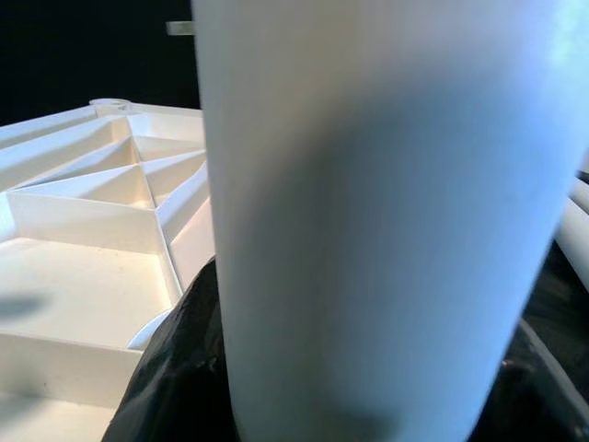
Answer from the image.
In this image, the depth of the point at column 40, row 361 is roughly 150 mm.
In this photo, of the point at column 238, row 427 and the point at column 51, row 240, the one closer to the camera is the point at column 238, row 427.
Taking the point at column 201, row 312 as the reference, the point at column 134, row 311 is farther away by 131 mm.
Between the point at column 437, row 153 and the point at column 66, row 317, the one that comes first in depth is the point at column 437, row 153.
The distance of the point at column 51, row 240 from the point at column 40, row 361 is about 133 mm.
